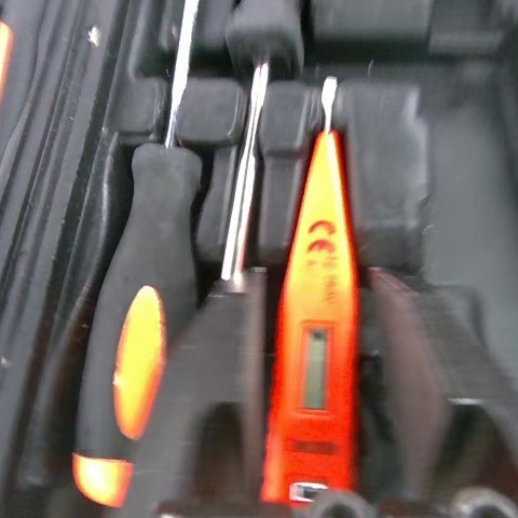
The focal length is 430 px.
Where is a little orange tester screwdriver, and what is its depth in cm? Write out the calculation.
Position in the image: (309, 323)
Opposite edges: (284, 288), (358, 295)
Size in pixels = sqrt((358 - 284)**2 + (295 - 288)**2) = 74 px
Physical size ~ 1.6 cm
Distance = focal length * physical size / size in pixels = 430 * 1.6 / 74 = 9.3 cm
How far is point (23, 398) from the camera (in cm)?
8.8
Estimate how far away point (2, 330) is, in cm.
9.3
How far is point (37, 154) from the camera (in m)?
0.104
